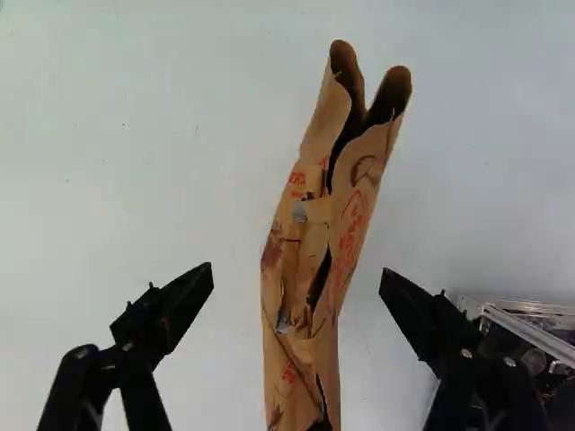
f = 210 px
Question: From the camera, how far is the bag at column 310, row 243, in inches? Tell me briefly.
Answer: The distance between the lens and the bag at column 310, row 243 is 7.4 inches.

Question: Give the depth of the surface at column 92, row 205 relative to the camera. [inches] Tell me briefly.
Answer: The camera sees the surface at column 92, row 205 at a depth of 20.7 inches.

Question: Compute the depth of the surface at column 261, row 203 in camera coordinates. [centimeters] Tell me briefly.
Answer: The camera is separated from the surface at column 261, row 203 by 51.1 centimeters.

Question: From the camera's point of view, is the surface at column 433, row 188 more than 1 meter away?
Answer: No.

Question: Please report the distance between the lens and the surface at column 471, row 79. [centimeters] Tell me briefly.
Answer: The surface at column 471, row 79 is at a depth of 45.8 centimeters.

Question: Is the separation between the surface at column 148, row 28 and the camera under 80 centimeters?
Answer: Yes.

